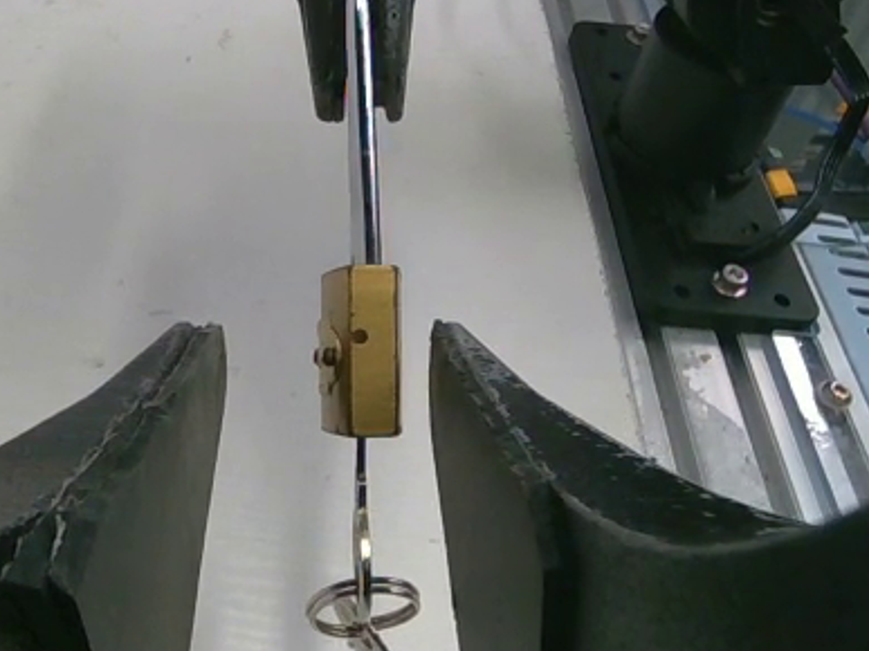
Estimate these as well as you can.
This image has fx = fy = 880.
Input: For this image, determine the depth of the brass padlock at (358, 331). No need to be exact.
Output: It's about 5 in away.
